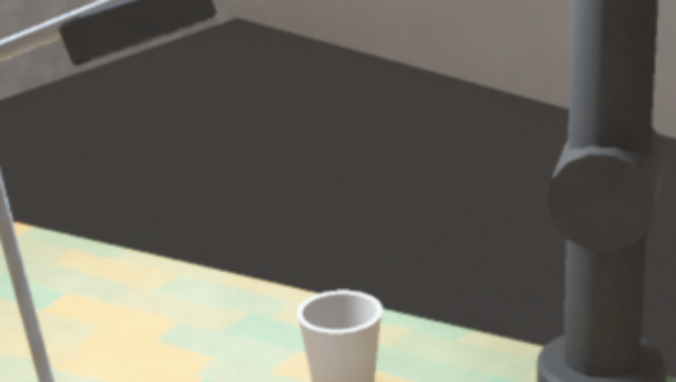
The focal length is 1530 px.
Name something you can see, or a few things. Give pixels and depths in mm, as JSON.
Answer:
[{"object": "cup", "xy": [341, 351], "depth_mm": 1199}]

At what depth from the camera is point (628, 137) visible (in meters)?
1.120

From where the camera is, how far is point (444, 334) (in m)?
1.348

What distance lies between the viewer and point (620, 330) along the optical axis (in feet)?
3.891

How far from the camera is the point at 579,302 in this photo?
3.889 feet

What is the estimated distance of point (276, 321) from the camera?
1384 mm

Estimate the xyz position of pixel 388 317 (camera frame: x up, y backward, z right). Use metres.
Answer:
(-0.114, -1.381, 0.046)

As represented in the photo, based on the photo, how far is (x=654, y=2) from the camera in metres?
1.089

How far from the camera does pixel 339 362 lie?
1.205 metres

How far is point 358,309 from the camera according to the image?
124.8cm
